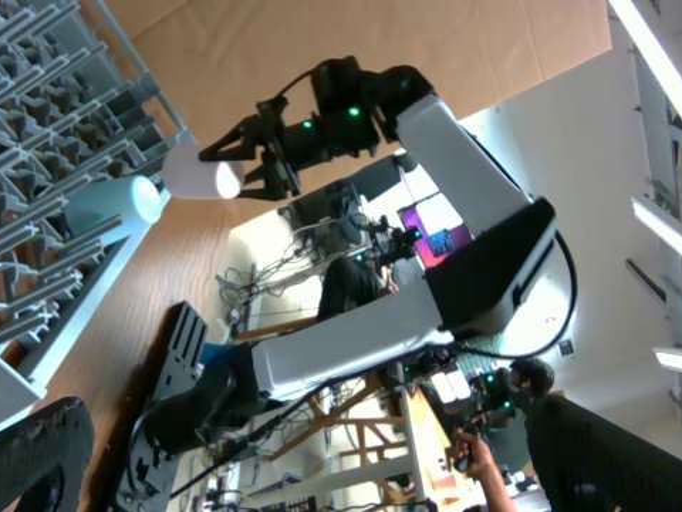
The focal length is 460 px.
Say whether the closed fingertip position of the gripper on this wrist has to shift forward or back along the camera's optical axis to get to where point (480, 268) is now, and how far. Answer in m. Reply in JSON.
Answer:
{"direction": "forward", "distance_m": 0.317}

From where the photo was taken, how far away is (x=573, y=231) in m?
3.96

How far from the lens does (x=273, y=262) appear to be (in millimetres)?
3040

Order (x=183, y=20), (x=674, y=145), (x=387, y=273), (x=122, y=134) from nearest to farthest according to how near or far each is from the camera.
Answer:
1. (x=122, y=134)
2. (x=183, y=20)
3. (x=387, y=273)
4. (x=674, y=145)

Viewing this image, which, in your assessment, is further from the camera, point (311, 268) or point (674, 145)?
point (674, 145)

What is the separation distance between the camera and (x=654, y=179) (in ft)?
12.05

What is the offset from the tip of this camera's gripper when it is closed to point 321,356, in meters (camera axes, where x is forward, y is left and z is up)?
(0.358, 0.012, -0.064)

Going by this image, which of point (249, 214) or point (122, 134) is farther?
point (249, 214)

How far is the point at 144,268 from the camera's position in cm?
63.4

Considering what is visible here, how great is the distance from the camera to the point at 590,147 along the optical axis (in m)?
3.61

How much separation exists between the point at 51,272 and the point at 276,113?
0.32 meters

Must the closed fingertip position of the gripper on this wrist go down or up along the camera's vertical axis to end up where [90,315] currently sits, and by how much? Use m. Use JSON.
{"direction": "down", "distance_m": 0.028}

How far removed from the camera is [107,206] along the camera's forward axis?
490mm

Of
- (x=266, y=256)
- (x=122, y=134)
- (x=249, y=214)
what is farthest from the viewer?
(x=266, y=256)

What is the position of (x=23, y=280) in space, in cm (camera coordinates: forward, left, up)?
(42.6, 30.8, -2.4)

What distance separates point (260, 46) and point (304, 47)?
0.08 metres

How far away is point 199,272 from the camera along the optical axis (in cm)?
77.5

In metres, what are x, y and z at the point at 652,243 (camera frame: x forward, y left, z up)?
(3.998, -2.598, 0.101)

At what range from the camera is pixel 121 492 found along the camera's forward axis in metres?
0.44

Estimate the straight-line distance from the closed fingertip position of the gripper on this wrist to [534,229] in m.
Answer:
0.37

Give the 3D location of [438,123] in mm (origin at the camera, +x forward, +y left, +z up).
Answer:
(486, -100, 138)

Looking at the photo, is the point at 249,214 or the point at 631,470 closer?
the point at 631,470

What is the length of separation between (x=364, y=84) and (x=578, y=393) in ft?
17.08

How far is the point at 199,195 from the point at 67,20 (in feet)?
1.00

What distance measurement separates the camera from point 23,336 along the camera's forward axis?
1.315 feet

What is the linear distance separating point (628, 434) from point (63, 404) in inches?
3.89

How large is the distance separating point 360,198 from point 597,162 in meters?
1.87
